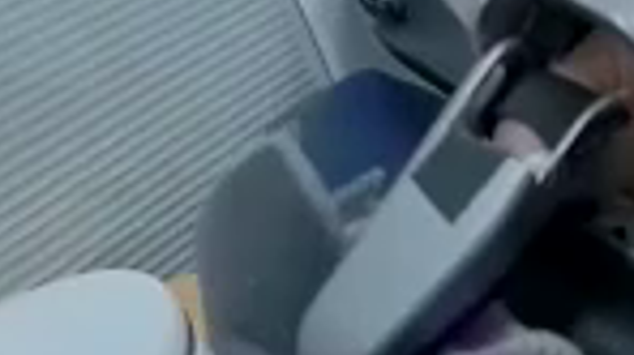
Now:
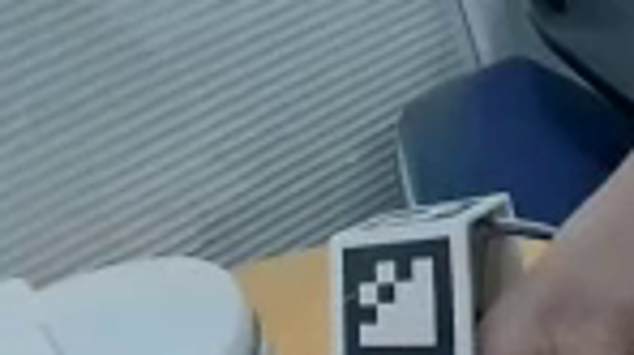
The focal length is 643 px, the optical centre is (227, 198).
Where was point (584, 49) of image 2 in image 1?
[429, 56]
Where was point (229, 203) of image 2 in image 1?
[97, 245]
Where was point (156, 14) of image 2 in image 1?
[11, 60]
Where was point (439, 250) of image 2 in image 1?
moved
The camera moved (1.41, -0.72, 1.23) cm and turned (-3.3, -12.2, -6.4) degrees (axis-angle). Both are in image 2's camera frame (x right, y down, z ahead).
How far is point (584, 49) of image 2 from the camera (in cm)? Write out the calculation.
Same point in image 1: (429, 56)
Lens distortion: too large to triangulate
Depth ≈ 85.7 cm
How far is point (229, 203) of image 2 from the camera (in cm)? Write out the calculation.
Same point in image 1: (97, 245)
Lens distortion: small
Corrected for the turn = (97, 245) rotated by (3.3, 12.2, 6.4) degrees = (233, 200)
Parallax in x = 233 - 229 = 4 px, too small to triangulate
Depth ≈ 96.7 cm
